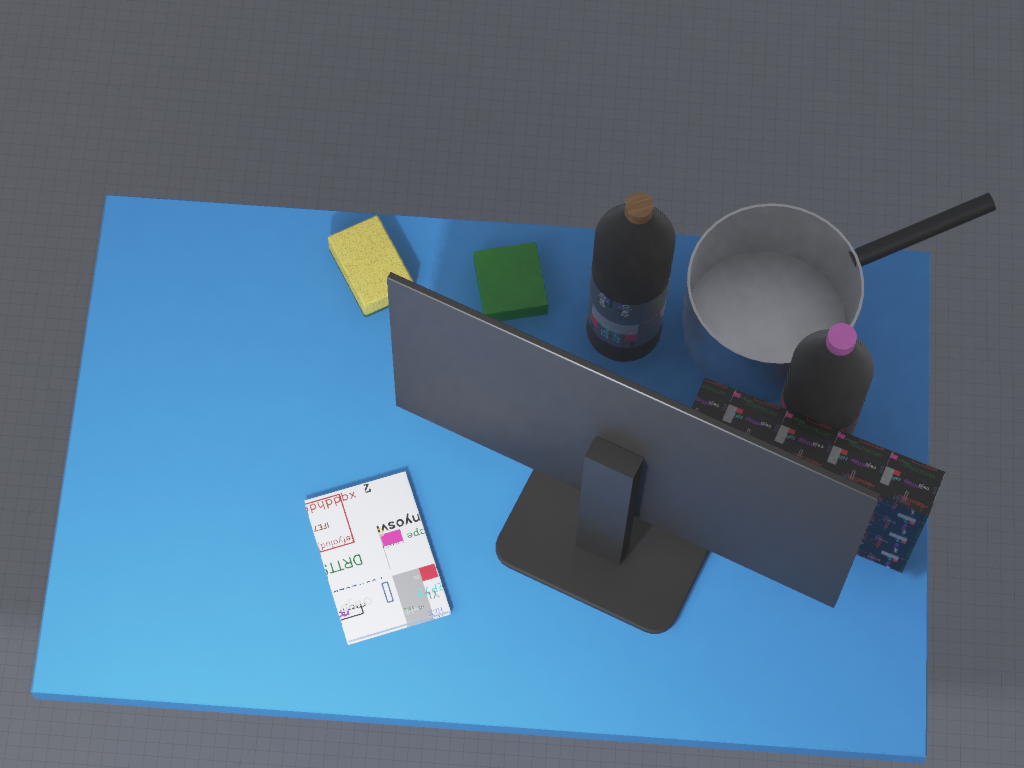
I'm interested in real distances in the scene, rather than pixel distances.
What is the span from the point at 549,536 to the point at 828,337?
1.399 feet

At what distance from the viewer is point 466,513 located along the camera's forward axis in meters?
2.894

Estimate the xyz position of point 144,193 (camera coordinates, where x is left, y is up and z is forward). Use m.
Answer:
(0.575, 0.298, 4.006)

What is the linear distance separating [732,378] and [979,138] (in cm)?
130.5

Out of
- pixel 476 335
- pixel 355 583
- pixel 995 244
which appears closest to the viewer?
pixel 476 335

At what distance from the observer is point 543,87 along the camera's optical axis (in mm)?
4091

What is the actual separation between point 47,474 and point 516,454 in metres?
1.247

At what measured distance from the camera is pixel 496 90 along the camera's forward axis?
160.94 inches

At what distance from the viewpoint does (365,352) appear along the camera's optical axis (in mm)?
2972

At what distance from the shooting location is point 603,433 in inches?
103.09

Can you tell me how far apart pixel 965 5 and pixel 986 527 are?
2.963ft

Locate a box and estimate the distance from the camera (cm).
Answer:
(510, 282), 298.1 cm

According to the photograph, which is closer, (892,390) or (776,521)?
(776,521)

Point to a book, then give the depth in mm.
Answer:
(377, 558), 2856 mm

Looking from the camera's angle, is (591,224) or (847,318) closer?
(847,318)

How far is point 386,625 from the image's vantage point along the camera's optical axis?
2825mm

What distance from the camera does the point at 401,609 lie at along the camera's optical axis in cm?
283.3

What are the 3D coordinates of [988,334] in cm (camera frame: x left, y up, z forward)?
(-73.1, 7.6, 392.9)

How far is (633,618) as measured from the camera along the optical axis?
9.309ft
